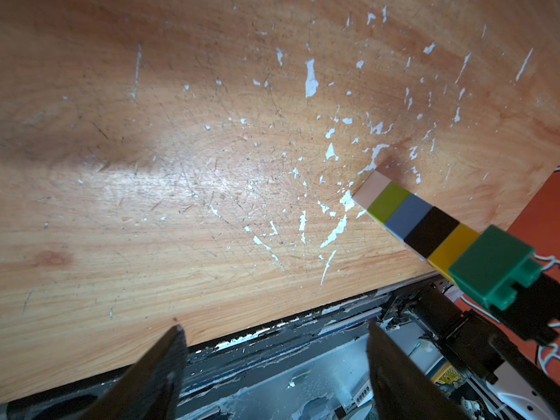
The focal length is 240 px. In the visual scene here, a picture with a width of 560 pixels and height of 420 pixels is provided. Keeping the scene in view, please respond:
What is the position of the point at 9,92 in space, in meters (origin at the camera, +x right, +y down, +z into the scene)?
(-0.105, -0.042, 0.086)

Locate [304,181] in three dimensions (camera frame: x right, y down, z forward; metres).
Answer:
(0.018, -0.021, 0.181)

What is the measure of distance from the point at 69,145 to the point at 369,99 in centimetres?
17.9

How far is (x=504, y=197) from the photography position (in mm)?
418

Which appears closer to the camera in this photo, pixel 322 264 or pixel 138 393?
pixel 138 393

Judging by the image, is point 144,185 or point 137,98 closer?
point 137,98

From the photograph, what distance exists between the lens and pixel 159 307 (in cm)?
17.9

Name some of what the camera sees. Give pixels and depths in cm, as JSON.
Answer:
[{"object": "giraffe", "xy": [416, 222], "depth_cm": 17.5}]

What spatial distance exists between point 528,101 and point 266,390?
501 mm

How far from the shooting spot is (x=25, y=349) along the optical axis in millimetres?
145

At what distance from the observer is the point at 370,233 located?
268mm

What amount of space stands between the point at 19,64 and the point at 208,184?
0.292 feet

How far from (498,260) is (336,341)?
0.33m

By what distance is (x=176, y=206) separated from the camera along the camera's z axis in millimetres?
143

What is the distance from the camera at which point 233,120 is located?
0.434 feet

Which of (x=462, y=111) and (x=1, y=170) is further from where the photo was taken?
(x=462, y=111)

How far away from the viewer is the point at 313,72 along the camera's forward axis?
0.14 metres

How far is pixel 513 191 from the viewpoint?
425 millimetres
